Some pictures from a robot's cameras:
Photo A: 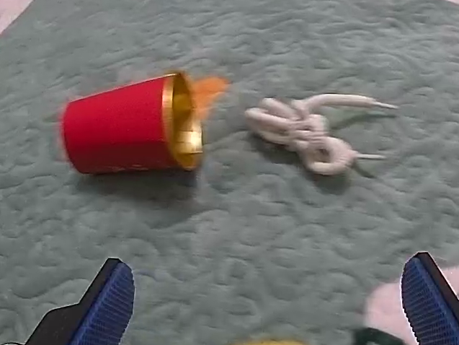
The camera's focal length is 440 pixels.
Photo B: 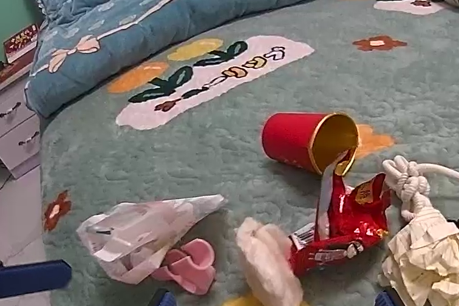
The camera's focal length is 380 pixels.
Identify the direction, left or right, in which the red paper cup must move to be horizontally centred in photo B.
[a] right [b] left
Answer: b
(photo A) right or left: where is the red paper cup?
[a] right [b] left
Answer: b
